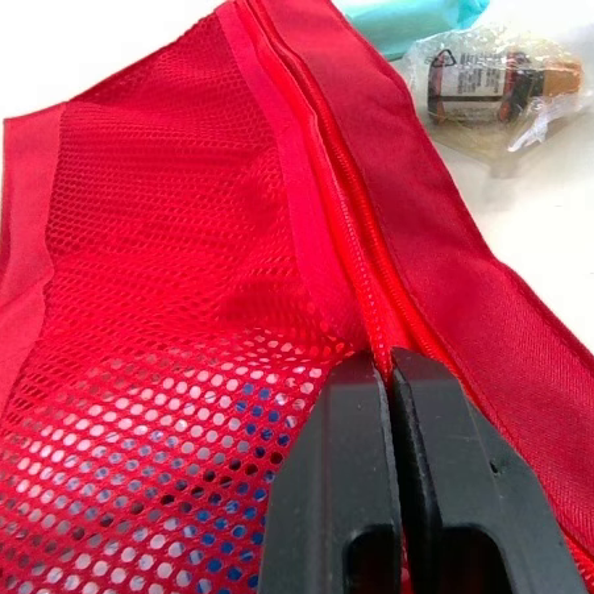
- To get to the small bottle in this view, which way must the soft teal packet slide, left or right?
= right
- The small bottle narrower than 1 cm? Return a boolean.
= False
